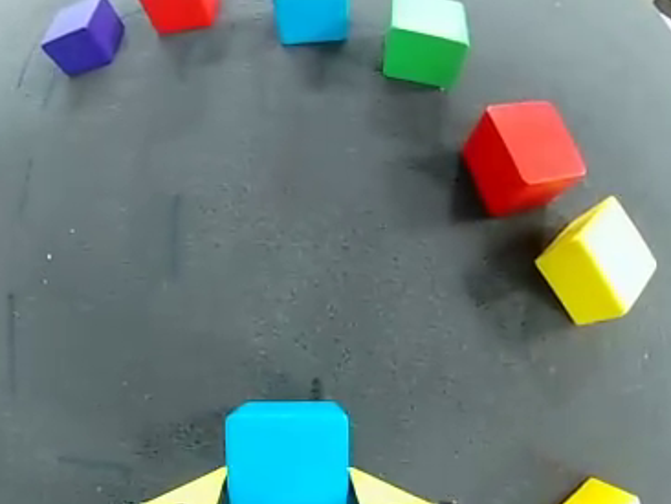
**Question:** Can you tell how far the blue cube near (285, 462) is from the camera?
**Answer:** About 0.084 m

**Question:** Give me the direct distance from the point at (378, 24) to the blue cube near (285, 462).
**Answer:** About 0.188 m

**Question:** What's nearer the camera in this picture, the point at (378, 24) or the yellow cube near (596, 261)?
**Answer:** The yellow cube near (596, 261)

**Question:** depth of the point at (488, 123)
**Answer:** About 0.119 m

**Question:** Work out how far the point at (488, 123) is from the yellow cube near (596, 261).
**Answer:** About 0.056 m

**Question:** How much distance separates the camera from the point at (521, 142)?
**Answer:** About 0.114 m

